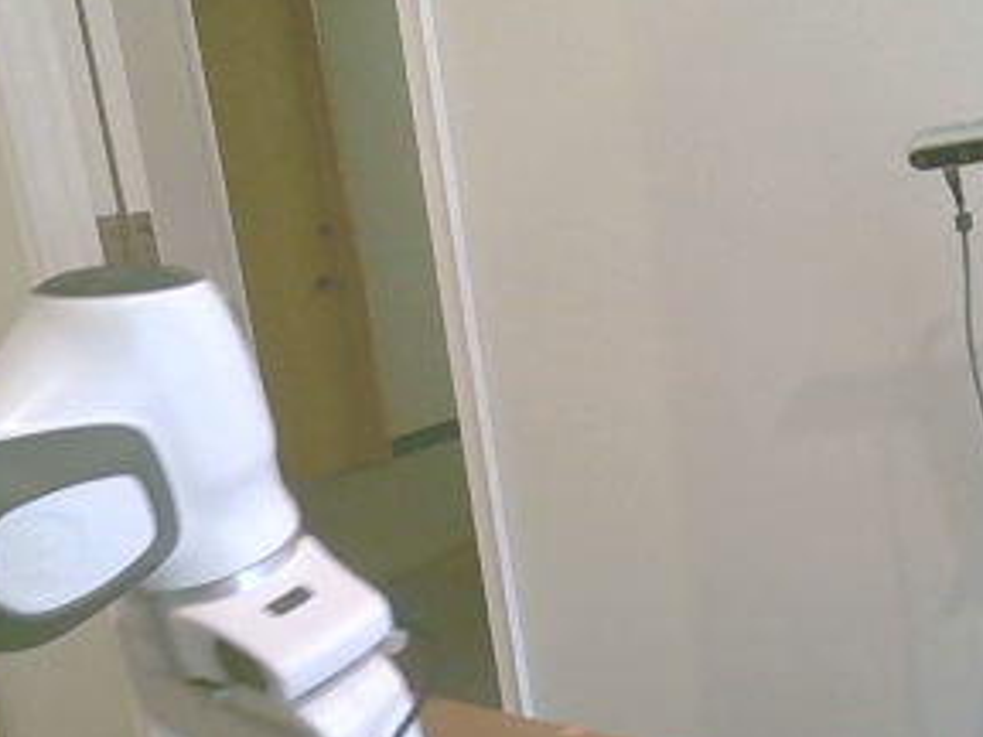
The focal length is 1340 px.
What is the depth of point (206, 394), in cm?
55.6
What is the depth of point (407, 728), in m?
0.599
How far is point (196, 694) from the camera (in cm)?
66.3
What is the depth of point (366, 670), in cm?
59.1
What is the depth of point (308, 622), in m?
0.579
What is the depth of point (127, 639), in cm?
68.8
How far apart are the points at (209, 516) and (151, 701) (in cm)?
17.4
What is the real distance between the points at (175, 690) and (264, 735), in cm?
7.4
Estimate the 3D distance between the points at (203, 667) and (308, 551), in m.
0.071
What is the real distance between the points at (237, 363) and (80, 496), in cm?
9.5
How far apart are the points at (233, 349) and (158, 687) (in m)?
0.209
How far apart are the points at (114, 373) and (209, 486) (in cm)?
6.2
